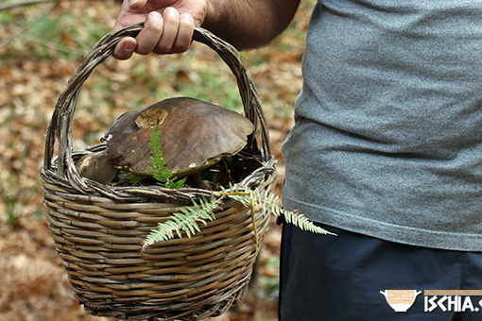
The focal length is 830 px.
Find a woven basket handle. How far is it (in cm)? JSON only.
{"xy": [102, 56], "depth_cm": 94.7}
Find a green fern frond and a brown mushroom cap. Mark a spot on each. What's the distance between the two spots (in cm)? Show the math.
Green fern frond: pixel (210, 205), depth ≈ 85.8 cm
Brown mushroom cap: pixel (180, 135), depth ≈ 94.4 cm
Difference across the image ≈ 7.9 cm
Depth difference = 94.4 - 85.8 = 8.6 cm
Distance = sqrt(difference across the image^2 + depth difference^2) = sqrt(7.9^2 + 8.6^2) = 11.7 cm
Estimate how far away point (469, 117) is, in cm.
99.5
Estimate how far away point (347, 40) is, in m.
1.043
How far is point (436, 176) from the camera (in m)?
1.022
